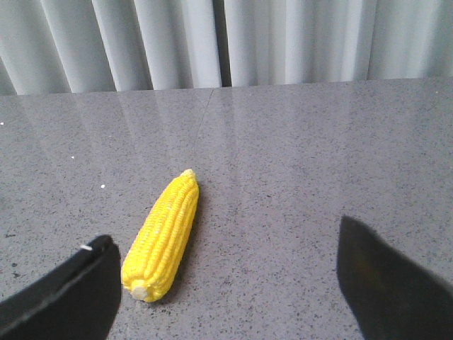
Prompt: Along the approach direction, how far is the corn @ (x=163, y=234) past the fingertips in cm? No need to be exact. Return JSON.
Response: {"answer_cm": 19}

Prompt: How should I move, left or right, to get my gripper in line with the corn @ (x=163, y=234)? Return JSON.
Response: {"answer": "left"}

